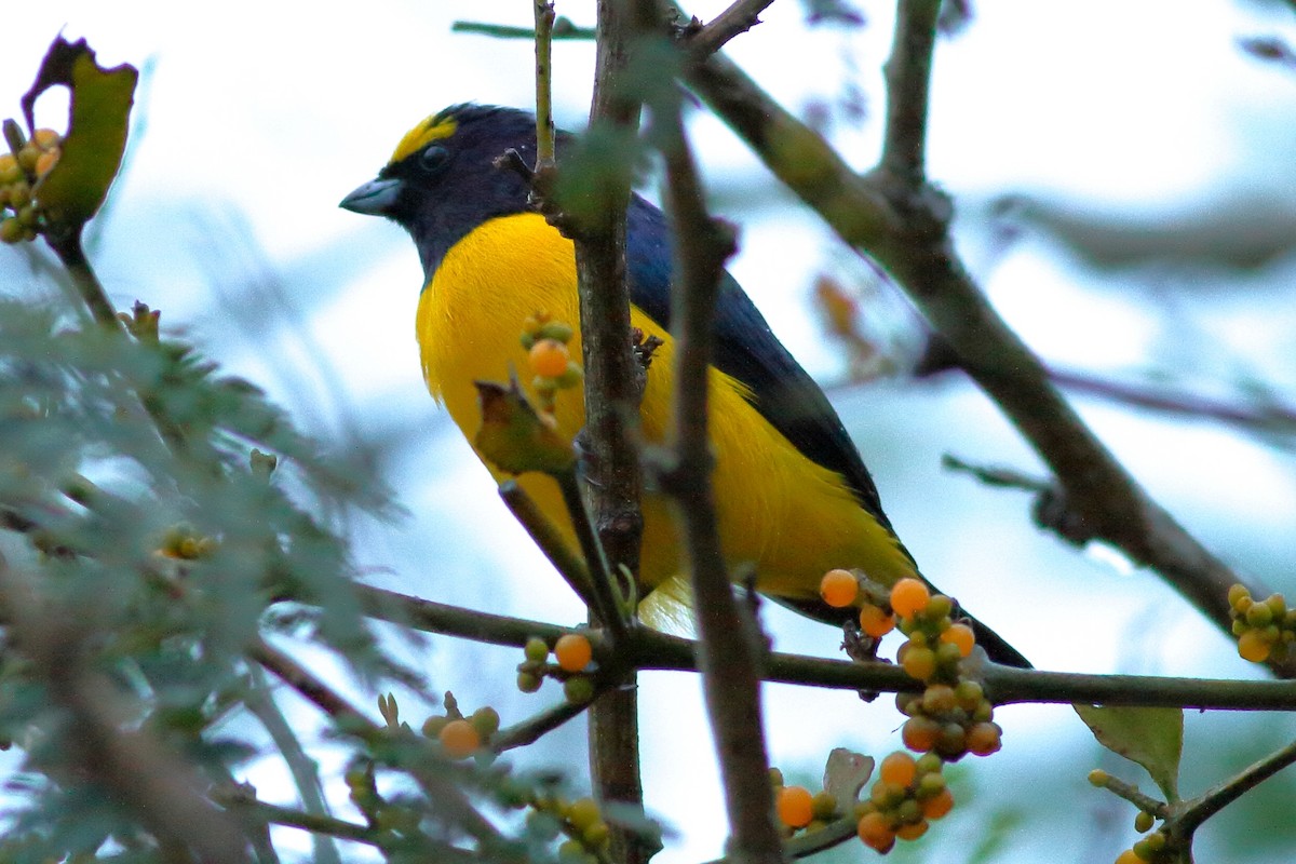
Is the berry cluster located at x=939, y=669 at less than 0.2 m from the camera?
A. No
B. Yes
A.
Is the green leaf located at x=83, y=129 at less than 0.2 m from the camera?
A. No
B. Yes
A.
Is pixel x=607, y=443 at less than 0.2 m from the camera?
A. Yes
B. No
B.
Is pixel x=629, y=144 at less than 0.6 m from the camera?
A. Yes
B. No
A.
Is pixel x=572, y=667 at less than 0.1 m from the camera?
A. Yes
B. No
B.
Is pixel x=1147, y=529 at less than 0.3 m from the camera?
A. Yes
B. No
B.
